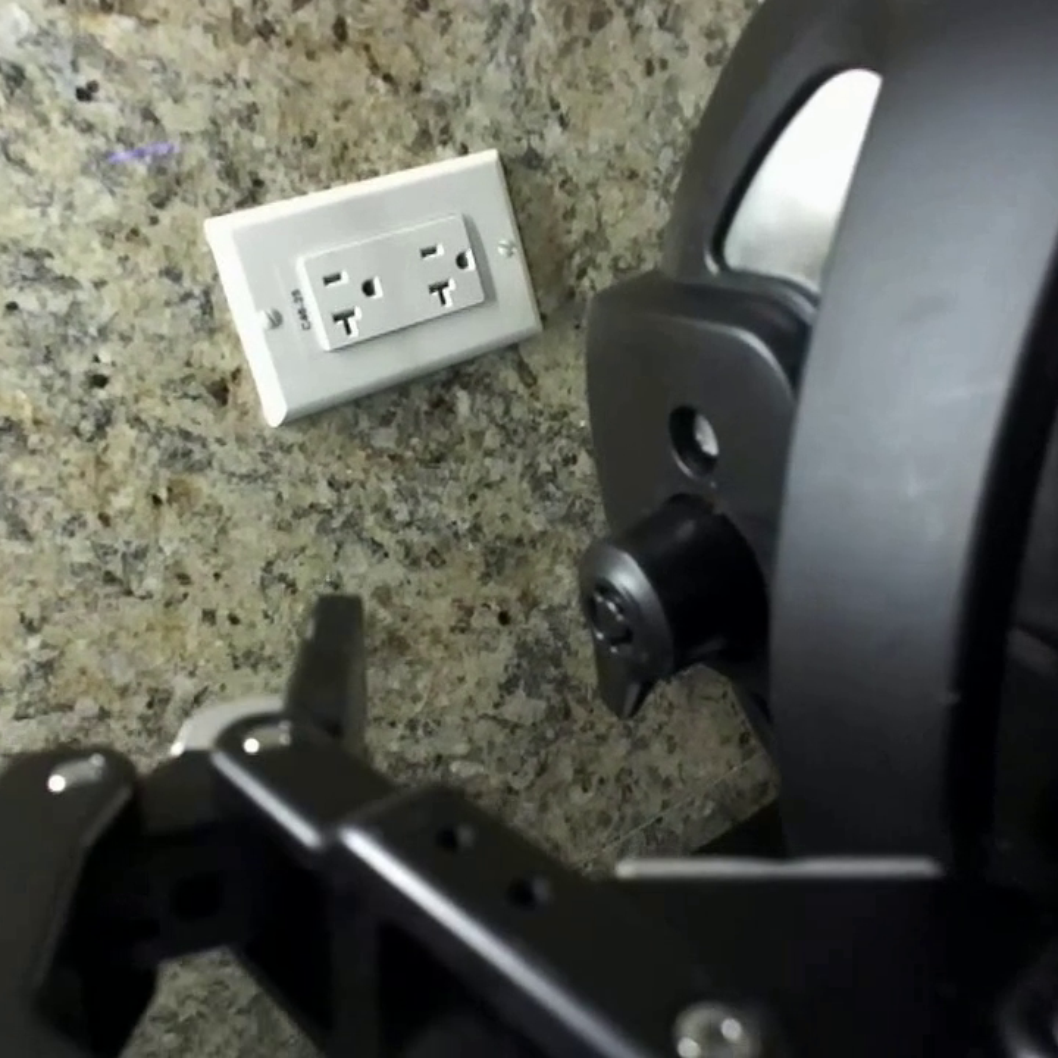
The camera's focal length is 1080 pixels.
Q: 4 centimetres wide hole, the white outlet at (371, 269) pass or not
Answer yes or no.
A: no
